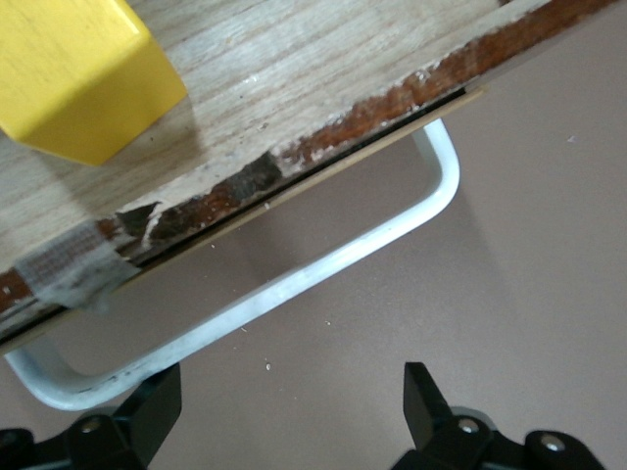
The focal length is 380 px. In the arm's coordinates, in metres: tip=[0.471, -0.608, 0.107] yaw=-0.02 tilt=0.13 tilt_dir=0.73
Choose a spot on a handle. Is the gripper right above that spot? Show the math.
Handle: at (265, 295)
Going straight down, the gripper lands at: (288, 324)
Offset right in the image ≈ -0.010 m
Offset up in the image ≈ 0.043 m
Image right, in the arm's axes = (cos(yaw), sin(yaw)) = (cos(-0.02), sin(-0.02)) = (1.000, -0.020)
Image up, in the arm's axes = (-sin(yaw), cos(yaw)) = (0.020, 1.000)
Move = offset right × image right + offset up × image up = -0.010 × (1.000, -0.020) + 0.043 × (0.020, 1.000) = (-0.009, 0.043) m
New position = tip + move = (0.471, -0.608) + (-0.009, 0.043) = (0.462, -0.565) m
Length of the move = √((-0.009)² + 0.043²) = 0.044 m
Lined up (within 0.02 m)? 0.044 ≥ 0.02, so no
